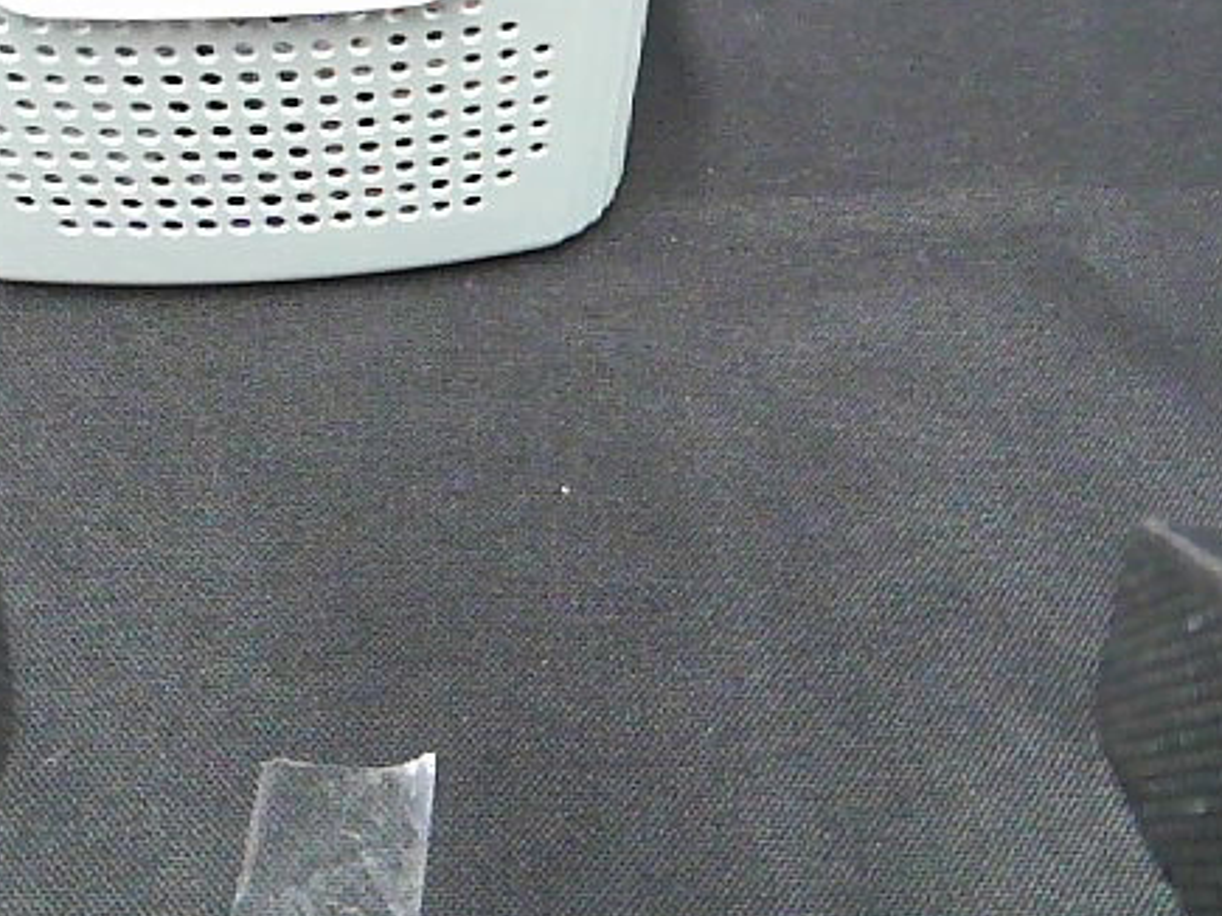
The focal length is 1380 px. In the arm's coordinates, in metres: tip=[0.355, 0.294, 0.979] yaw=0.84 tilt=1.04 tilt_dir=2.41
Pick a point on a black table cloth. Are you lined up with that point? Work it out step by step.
Black table cloth: pixel (622, 774)
Where the gripper would land if lowered vertically: below the picture
Error right in the picture ≈ 0.025 m
Error up in the picture ≈ 0.072 m
Picture right, in the arm's axes = (cos(yaw), sin(yaw)) = (cos(0.84), sin(0.84)) = (0.667, 0.745)
Picture up, in the arm's axes = (-sin(yaw), cos(yaw)) = (-0.745, 0.667)
Move = error right · picture right + error up · picture up = 0.025 · (0.667, 0.745) + 0.072 · (-0.745, 0.667) = (-0.037, 0.067) m
Target = tip + move = (0.355, 0.294) + (-0.037, 0.067) = (0.318, 0.361) m
Length of the move = √((-0.037)² + 0.067²) = 0.077 m
Lined up (within 0.02 m)? 0.077 ≥ 0.02, so no
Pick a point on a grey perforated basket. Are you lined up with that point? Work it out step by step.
Grey perforated basket: pixel (271, 127)
Where the gripper would land if lowered vertically: below the picture
Error right in the picture ≈ -0.077 m
Error up in the picture ≈ 0.232 m
Picture right, in the arm's axes = (cos(yaw), sin(yaw)) = (cos(0.84), sin(0.84)) = (0.667, 0.745)
Picture up, in the arm's axes = (-sin(yaw), cos(yaw)) = (-0.745, 0.667)
Move = error right · picture right + error up · picture up = -0.077 · (0.667, 0.745) + 0.232 · (-0.745, 0.667) = (-0.224, 0.097) m
Target = tip + move = (0.355, 0.294) + (-0.224, 0.097) = (0.131, 0.391) m
Length of the move = √((-0.224)² + 0.097²) = 0.244 m
Lined up (within 0.02 m)? 0.244 ≥ 0.02, so no
